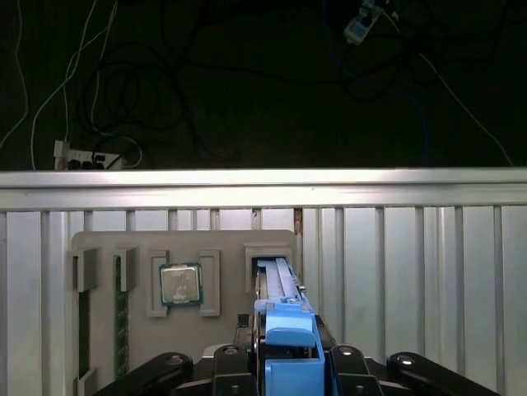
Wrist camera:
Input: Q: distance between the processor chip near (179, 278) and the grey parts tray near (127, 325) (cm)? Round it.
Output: Around 7 centimeters, point to point.
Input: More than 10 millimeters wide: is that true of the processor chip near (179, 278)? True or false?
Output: True.
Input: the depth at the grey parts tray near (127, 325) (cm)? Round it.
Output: 30 centimeters or so.
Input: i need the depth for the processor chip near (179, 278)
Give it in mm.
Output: 288 millimeters, roughly.
